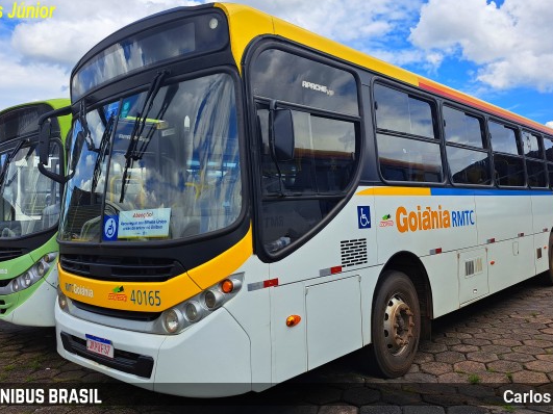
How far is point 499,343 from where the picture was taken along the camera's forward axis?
5343 millimetres

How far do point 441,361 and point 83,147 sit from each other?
400 cm

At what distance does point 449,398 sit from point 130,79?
3631mm

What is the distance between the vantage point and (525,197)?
24.2ft

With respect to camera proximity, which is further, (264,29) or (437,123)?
(437,123)

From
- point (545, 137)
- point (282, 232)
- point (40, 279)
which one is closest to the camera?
point (282, 232)

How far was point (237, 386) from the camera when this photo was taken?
9.63 feet

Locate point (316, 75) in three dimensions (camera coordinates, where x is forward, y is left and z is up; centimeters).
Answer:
(381, -32, 107)

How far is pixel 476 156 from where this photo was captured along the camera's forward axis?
20.3 feet

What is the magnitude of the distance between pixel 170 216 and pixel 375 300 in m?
2.02

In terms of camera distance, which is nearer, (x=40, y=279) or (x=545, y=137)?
(x=40, y=279)

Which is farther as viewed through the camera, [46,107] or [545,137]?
[545,137]

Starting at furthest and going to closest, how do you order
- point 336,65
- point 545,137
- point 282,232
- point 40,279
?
point 545,137 > point 40,279 > point 336,65 > point 282,232

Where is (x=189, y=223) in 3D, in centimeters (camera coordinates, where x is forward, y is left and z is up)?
(312, 58, -11)

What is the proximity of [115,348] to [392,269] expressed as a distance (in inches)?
102

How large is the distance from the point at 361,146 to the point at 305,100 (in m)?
0.80

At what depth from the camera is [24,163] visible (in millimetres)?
5907

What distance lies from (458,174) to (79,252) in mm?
4288

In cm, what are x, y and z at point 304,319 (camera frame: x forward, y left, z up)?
(335, -20, -80)

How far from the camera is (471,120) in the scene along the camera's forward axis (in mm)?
6260

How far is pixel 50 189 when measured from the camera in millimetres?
5624

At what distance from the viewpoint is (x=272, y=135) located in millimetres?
3108

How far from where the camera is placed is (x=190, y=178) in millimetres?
3177
